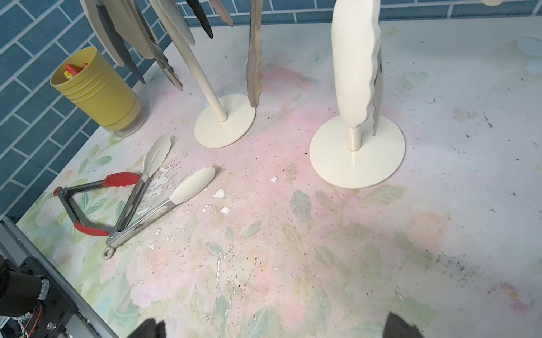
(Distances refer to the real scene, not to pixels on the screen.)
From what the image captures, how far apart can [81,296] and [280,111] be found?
474mm

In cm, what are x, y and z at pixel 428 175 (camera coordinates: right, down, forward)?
(21.4, 1.0, 33.5)

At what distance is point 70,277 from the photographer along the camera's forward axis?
1.387 ft

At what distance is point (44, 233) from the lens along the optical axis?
1.662ft

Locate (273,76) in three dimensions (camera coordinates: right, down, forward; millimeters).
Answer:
(6, -186, 547)

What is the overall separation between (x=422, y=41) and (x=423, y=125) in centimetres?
18.9

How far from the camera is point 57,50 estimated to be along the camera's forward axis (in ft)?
2.01

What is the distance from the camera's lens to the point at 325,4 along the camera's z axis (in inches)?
24.12

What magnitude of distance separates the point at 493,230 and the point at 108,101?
2.274ft

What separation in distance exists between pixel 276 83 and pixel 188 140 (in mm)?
222

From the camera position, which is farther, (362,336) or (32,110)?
(32,110)

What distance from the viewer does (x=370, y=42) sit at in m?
0.16

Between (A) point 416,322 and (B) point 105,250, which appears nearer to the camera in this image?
(A) point 416,322

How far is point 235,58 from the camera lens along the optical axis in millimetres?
629

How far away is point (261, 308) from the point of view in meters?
0.30

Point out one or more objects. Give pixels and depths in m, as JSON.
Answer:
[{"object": "desk", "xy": [476, 189], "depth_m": 0.309}]

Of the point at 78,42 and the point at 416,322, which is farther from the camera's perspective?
the point at 78,42

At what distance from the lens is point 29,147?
598 millimetres
